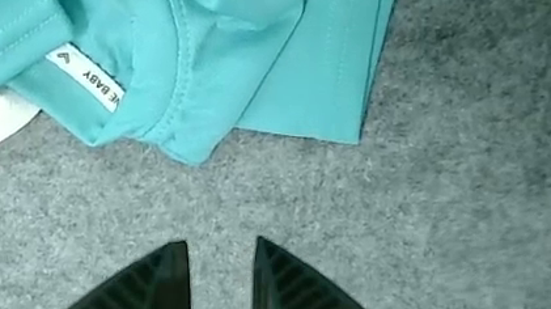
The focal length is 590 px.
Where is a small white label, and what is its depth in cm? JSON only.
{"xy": [66, 58], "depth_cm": 23.5}
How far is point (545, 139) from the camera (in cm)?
22.2
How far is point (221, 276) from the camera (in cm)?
25.3
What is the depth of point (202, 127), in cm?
23.1
